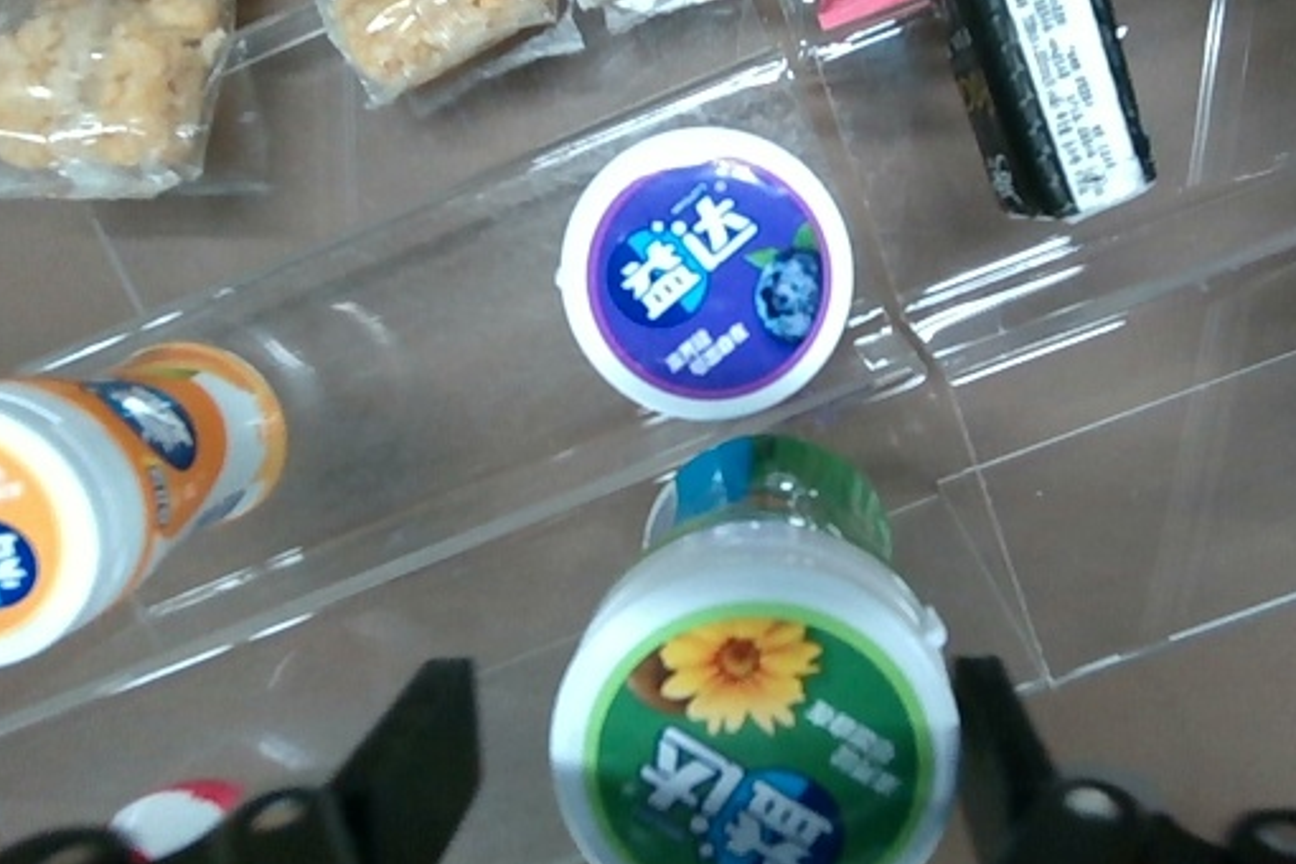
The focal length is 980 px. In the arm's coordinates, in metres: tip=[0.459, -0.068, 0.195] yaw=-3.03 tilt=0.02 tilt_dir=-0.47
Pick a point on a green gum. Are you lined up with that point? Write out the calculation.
Green gum: at (753, 748)
Going straight down, the gripper lands at: (722, 680)
Error right in the image ≈ 0.007 m
Error up in the image ≈ 0.004 m
Image right, in the arm's axes = (cos(yaw), sin(yaw)) = (cos(-3.03), sin(-3.03)) = (-0.994, -0.111)
Image up, in the arm's axes = (-sin(yaw), cos(yaw)) = (0.111, -0.994)
Move = error right * image right + error up * image up = 0.007 * (-0.994, -0.111) + 0.004 * (0.111, -0.994) = (-0.007, -0.005) m
Target = tip + move = (0.459, -0.068) + (-0.007, -0.005) = (0.452, -0.073) m
Length of the move = sqrt((-0.007)^2 + (-0.005)^2) = 0.009 m
Lined up (within 0.02 m)? 0.009 < 0.02, so yes
